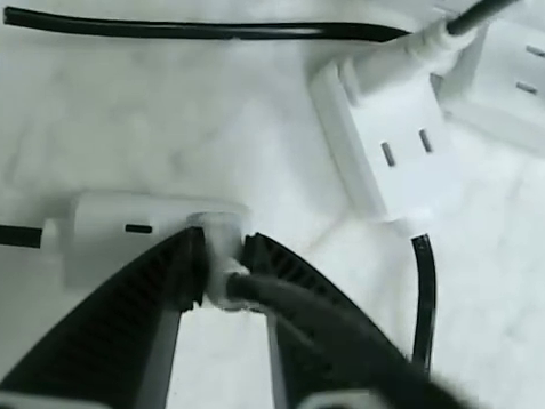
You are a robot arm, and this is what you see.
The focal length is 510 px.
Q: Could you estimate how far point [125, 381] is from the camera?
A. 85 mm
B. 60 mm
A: A. 85 mm
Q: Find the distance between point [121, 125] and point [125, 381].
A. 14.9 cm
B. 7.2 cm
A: B. 7.2 cm
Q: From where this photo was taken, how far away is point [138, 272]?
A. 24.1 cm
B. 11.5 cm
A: B. 11.5 cm
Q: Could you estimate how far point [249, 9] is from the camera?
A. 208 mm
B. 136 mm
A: B. 136 mm
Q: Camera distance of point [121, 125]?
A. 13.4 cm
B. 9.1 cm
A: A. 13.4 cm
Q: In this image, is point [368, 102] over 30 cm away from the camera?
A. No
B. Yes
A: A. No
